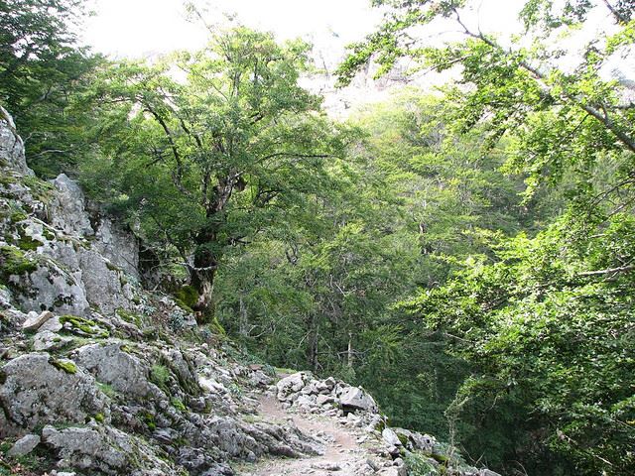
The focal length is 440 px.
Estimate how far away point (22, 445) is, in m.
2.838
